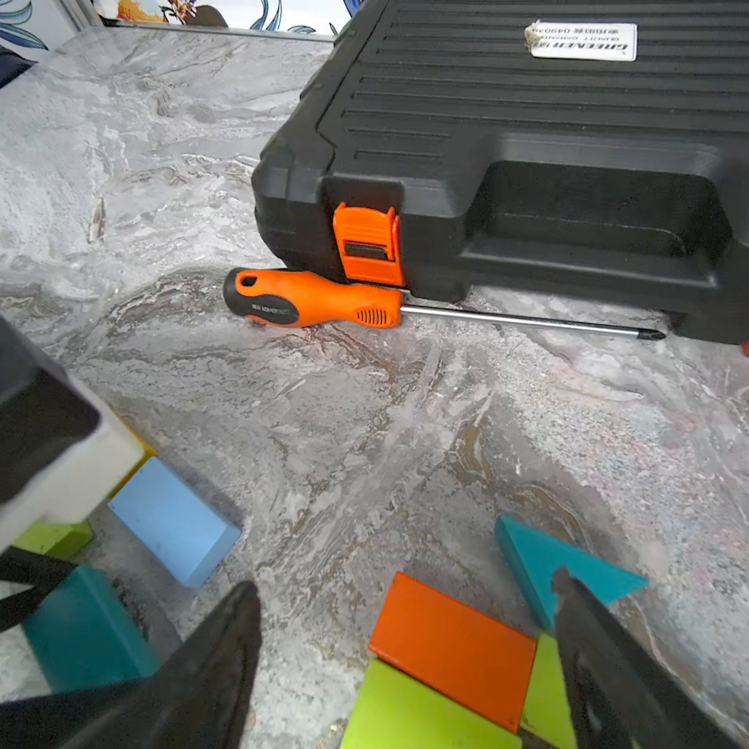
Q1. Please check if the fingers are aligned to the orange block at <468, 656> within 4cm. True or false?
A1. False.

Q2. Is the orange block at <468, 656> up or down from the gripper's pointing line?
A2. Down.

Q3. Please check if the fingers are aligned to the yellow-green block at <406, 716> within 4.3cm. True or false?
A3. False.

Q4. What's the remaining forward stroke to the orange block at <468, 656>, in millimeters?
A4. 35mm.

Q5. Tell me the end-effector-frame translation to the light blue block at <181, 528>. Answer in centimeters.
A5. 10.9cm left; 6.4cm down; 8.1cm forward.

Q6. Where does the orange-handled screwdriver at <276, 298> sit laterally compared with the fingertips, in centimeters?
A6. 7.9cm left.

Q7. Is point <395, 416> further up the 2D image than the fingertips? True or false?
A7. True.

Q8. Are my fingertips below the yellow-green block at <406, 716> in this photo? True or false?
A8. False.

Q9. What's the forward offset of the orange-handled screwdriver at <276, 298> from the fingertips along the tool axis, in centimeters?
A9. 17.0cm.

